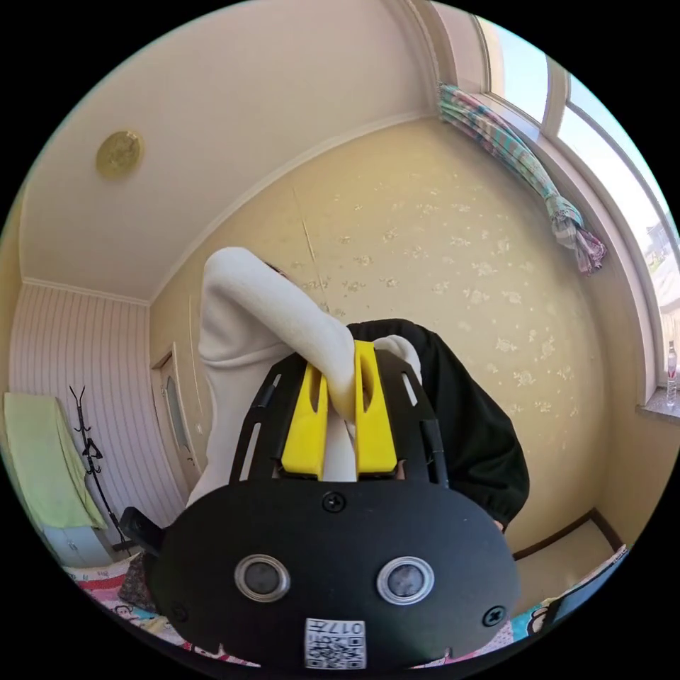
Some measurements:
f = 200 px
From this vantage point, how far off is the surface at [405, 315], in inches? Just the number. 35.9
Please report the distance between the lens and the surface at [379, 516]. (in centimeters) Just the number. 4.3
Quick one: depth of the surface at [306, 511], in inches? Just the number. 1.7
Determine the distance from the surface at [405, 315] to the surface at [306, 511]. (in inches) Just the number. 37.0
